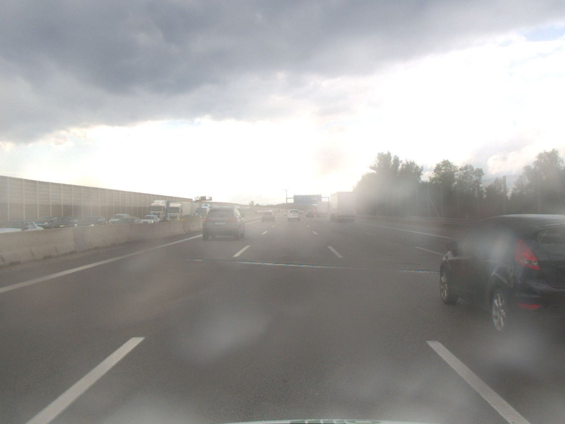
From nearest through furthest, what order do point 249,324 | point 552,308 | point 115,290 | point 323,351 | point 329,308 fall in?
point 552,308 → point 323,351 → point 249,324 → point 329,308 → point 115,290

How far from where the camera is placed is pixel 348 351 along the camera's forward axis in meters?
6.31

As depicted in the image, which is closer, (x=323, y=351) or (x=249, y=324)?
(x=323, y=351)

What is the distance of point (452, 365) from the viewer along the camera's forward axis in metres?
5.70

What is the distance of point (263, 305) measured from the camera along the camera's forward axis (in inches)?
369

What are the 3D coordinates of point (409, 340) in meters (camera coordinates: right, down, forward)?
(1.52, 1.46, 6.76)

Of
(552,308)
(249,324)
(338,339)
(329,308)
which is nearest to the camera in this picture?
(552,308)

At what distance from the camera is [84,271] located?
47.4ft

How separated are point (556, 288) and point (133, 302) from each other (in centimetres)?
676

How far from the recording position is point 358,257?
62.0 ft

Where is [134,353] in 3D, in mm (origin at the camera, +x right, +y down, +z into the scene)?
(-1594, 1448, 6214)

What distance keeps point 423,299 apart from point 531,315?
3.66 metres

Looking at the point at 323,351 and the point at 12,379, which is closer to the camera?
the point at 12,379

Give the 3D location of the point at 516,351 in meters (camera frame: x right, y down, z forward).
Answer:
(2.59, 1.47, 6.22)

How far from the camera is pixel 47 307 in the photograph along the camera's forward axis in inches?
368

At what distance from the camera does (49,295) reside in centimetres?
1045

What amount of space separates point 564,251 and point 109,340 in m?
5.07

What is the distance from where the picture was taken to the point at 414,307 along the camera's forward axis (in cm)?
903

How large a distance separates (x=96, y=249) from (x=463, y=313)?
53.4 ft

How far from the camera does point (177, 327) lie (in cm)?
760

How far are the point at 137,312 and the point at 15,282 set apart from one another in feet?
17.0

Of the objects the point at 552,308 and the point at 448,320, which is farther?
the point at 448,320

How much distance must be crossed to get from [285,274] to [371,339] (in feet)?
23.6
